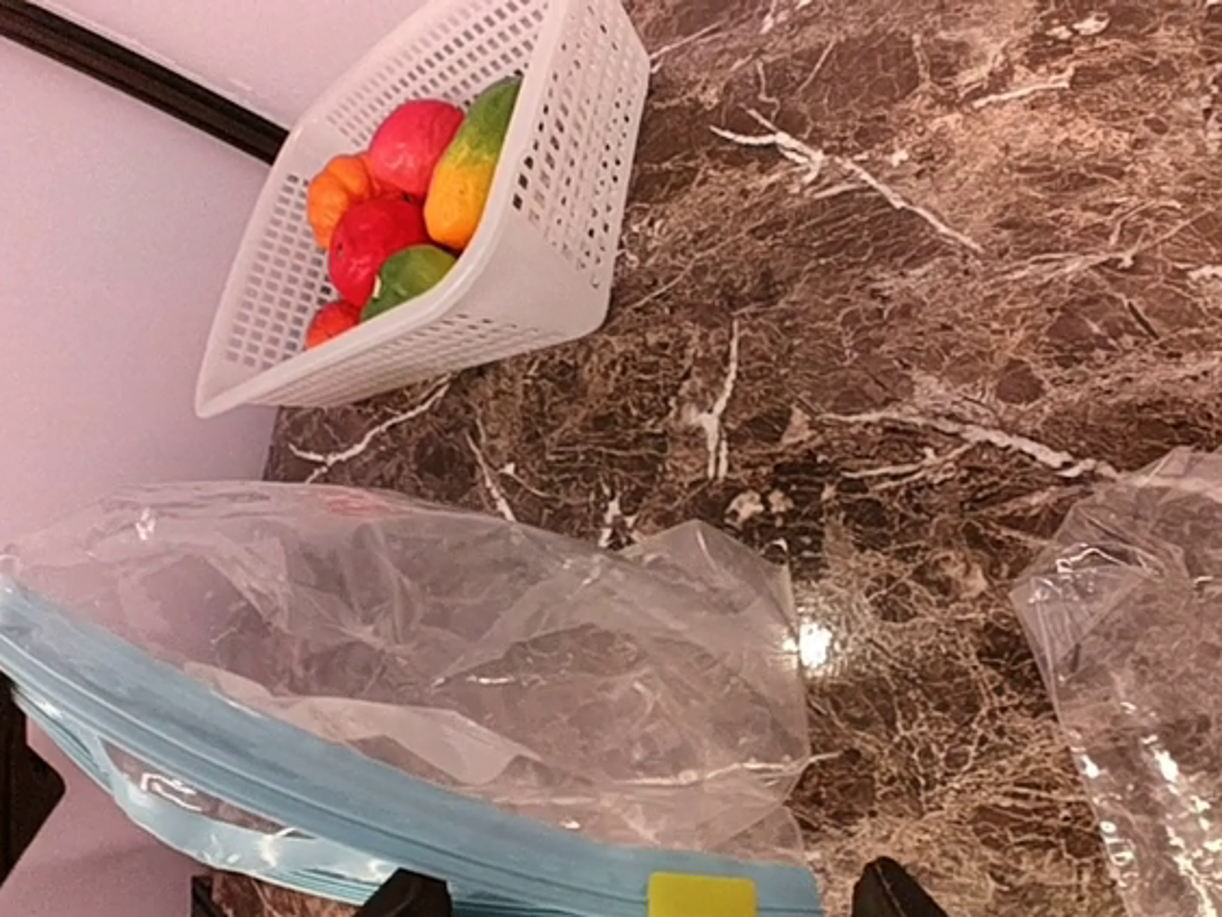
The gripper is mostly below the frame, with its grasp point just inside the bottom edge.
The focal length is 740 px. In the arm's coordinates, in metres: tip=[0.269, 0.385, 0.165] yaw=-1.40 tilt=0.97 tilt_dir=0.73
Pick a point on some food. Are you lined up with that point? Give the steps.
Food: at (460, 185)
Going straight down, the gripper lands at: (652, 899)
Gap right in the image ≈ -0.205 m
Gap up in the image ≈ 0.322 m
Image right, in the arm's axes = (cos(yaw), sin(yaw)) = (cos(-1.40), sin(-1.40)) = (0.170, -0.985)
Image up, in the arm's axes = (-sin(yaw), cos(yaw)) = (0.985, 0.170)
Move = gap right × image right + gap up × image up = -0.205 × (0.170, -0.985) + 0.322 × (0.985, 0.170) = (0.282, 0.257) m
New position = tip + move = (0.269, 0.385) + (0.282, 0.257) = (0.551, 0.642) m
Distance to move = √(0.282² + 0.257²) = 0.382 m
Lined up (within 0.02 m)? 0.382 ≥ 0.02, so no
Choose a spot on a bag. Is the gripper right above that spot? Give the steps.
Bag: at (1192, 605)
Going straight down, the gripper lands at: (652, 899)
Gap right in the image ≈ 0.082 m
Gap up in the image ≈ 0.052 m
Image right, in the arm's axes = (cos(yaw), sin(yaw)) = (cos(-1.40), sin(-1.40)) = (0.170, -0.985)
Image up, in the arm's axes = (-sin(yaw), cos(yaw)) = (0.985, 0.170)
Move = gap right × image right + gap up × image up = 0.082 × (0.170, -0.985) + 0.052 × (0.985, 0.170) = (0.065, -0.072) m
New position = tip + move = (0.269, 0.385) + (0.065, -0.072) = (0.334, 0.313) m
Distance to move = √(0.065² + (-0.072)²) = 0.097 m
Lined up (within 0.02 m)? 0.097 ≥ 0.02, so no
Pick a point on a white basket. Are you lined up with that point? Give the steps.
White basket: at (527, 287)
Going straight down, the gripper lands at: (652, 899)
Gap right in the image ≈ -0.128 m
Gap up in the image ≈ 0.206 m
Image right, in the arm's axes = (cos(yaw), sin(yaw)) = (cos(-1.40), sin(-1.40)) = (0.170, -0.985)
Image up, in the arm's axes = (-sin(yaw), cos(yaw)) = (0.985, 0.170)
Move = gap right × image right + gap up × image up = -0.128 × (0.170, -0.985) + 0.206 × (0.985, 0.170) = (0.181, 0.161) m
New position = tip + move = (0.269, 0.385) + (0.181, 0.161) = (0.450, 0.546) m
Distance to move = √(0.181² + 0.161²) = 0.242 m
Lined up (within 0.02 m)? 0.242 ≥ 0.02, so no
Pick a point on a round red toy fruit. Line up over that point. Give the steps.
Round red toy fruit: at (378, 228)
Going straight down, the gripper lands at: (652, 899)
Gap right in the image ≈ -0.273 m
Gap up in the image ≈ 0.323 m
Image right, in the arm's axes = (cos(yaw), sin(yaw)) = (cos(-1.40), sin(-1.40)) = (0.170, -0.985)
Image up, in the arm's axes = (-sin(yaw), cos(yaw)) = (0.985, 0.170)
Move = gap right × image right + gap up × image up = -0.273 × (0.170, -0.985) + 0.323 × (0.985, 0.170) = (0.272, 0.324) m
New position = tip + move = (0.269, 0.385) + (0.272, 0.324) = (0.541, 0.709) m
Distance to move = √(0.272² + 0.324²) = 0.423 m
Lined up before the move (within 0.02 m)? 0.423 ≥ 0.02, so no
